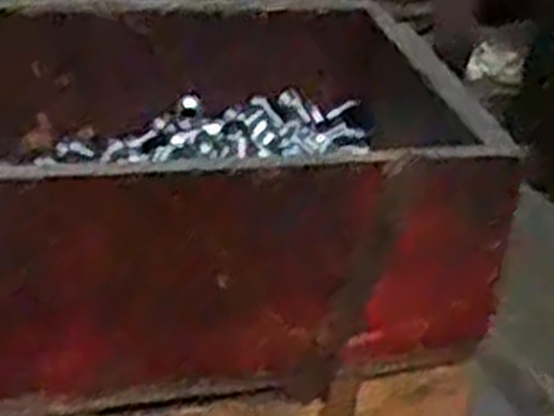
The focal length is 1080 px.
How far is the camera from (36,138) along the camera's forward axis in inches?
30.58

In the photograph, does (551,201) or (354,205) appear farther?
(551,201)

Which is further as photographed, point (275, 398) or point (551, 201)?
point (551, 201)

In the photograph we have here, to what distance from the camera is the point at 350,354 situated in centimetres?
67.3

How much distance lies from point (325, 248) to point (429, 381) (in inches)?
6.22

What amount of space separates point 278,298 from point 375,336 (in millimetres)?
63

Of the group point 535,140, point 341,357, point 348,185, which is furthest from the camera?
point 535,140

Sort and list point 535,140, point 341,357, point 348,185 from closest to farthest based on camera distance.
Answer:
point 348,185
point 341,357
point 535,140

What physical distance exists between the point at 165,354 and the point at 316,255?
10.5 cm

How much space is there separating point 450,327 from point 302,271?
9.7cm

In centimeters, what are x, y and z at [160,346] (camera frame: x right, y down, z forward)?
(-6.7, 8.0, 63.6)

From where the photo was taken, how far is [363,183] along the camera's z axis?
0.613 meters

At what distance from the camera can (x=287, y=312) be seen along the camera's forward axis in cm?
64.3

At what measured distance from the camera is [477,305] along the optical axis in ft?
2.105

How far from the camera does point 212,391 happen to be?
2.171ft

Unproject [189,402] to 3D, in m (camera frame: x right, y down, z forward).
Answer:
(-0.052, 0.116, 0.661)

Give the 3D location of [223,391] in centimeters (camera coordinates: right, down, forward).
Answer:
(-3.2, 11.0, 66.4)

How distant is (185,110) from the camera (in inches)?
30.96

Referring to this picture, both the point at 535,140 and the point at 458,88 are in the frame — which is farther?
the point at 535,140

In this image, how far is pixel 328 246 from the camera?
2.045ft

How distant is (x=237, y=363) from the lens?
65.4cm

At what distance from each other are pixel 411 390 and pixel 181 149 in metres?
0.222

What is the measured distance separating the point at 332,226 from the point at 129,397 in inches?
6.16
